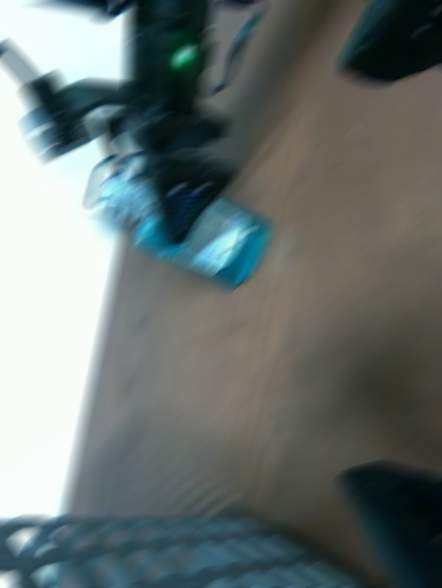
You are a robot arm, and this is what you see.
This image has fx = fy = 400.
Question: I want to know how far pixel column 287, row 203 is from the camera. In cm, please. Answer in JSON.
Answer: {"result_cm": 41.6}

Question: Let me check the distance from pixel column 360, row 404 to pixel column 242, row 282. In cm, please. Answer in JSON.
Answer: {"result_cm": 17.6}

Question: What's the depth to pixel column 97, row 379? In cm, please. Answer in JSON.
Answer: {"result_cm": 59.6}

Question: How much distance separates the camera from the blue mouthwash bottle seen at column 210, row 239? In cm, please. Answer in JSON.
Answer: {"result_cm": 38.3}

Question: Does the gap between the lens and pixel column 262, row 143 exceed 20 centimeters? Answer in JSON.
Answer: {"result": true}

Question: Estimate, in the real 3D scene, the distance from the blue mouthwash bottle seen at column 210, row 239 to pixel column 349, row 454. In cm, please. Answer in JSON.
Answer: {"result_cm": 22.0}

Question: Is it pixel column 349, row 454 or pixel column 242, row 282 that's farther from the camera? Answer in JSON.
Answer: {"result": "pixel column 242, row 282"}

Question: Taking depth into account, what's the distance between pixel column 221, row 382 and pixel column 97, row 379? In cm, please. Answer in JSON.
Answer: {"result_cm": 25.4}

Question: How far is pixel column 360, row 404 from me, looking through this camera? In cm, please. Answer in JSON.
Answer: {"result_cm": 31.4}

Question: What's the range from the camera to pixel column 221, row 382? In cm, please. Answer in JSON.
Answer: {"result_cm": 42.2}

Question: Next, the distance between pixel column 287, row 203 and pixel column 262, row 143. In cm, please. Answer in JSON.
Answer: {"result_cm": 10.0}

